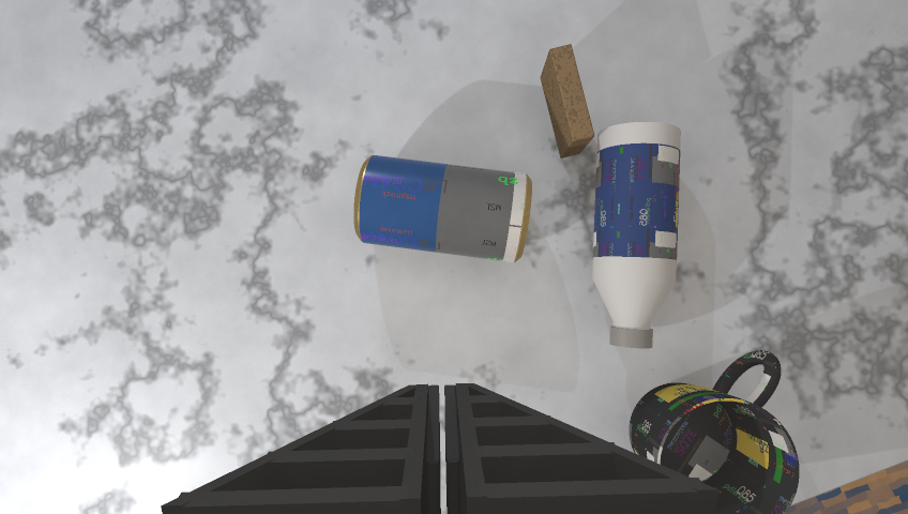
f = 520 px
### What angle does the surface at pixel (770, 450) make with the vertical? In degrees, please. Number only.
4

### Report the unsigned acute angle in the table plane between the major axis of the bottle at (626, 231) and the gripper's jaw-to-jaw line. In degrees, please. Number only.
86

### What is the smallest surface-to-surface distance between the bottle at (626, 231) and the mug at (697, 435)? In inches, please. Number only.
1.3

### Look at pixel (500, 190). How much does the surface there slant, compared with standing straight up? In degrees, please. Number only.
65

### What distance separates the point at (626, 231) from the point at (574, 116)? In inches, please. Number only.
3.5

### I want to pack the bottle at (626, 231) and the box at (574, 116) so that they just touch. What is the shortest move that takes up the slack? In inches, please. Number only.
0.3

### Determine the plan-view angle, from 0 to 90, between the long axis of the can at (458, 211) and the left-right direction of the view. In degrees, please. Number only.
7

